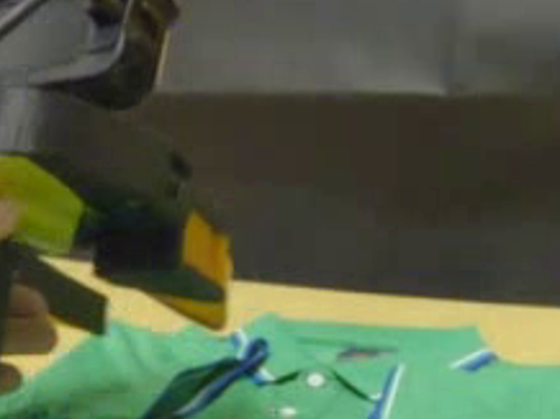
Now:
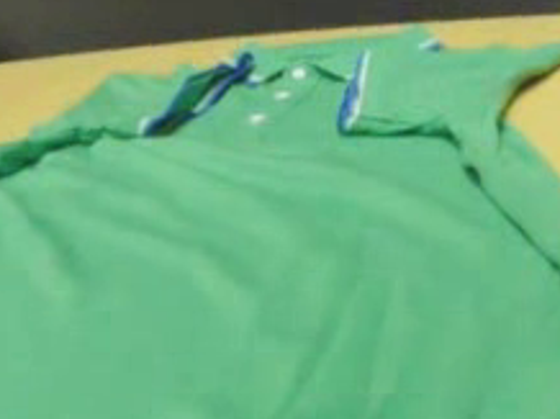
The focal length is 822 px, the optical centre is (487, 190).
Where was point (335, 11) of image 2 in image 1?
[387, 279]
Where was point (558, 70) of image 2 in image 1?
out of view
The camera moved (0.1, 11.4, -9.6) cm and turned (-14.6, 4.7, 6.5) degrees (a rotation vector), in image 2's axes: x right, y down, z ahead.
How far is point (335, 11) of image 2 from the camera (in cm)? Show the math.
Same point in image 1: (387, 279)
Lens distortion: too large to triangulate
Estimated depth ~ 78.6 cm
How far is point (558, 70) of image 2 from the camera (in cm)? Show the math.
Same point in image 1: out of view, so can't triangulate
Estimated depth ~ 56.3 cm
